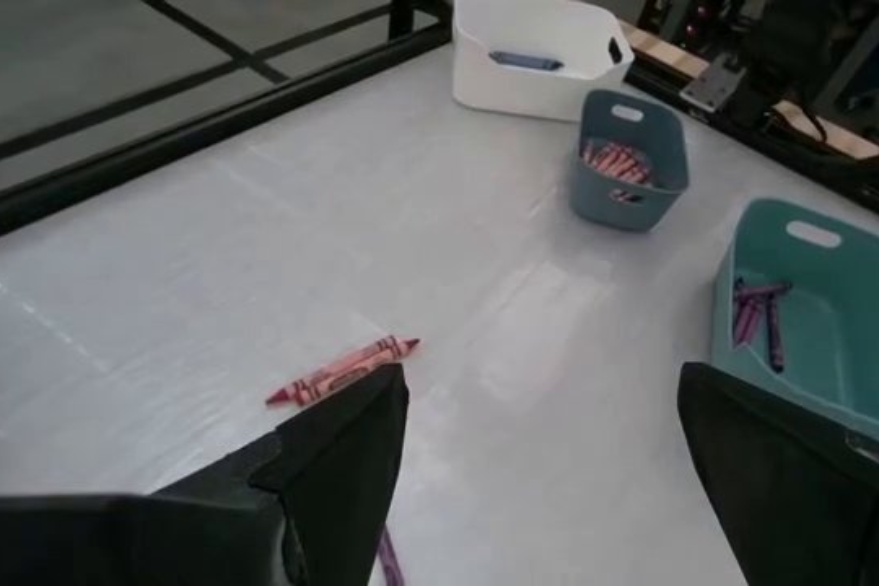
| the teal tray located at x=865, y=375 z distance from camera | 43 cm |
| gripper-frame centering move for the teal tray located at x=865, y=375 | 29 cm to the right, 15 cm down |
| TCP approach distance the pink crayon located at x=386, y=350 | 25 cm |
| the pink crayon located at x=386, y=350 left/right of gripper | left |
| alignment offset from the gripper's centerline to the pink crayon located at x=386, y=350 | 9 cm to the left, 11 cm down |
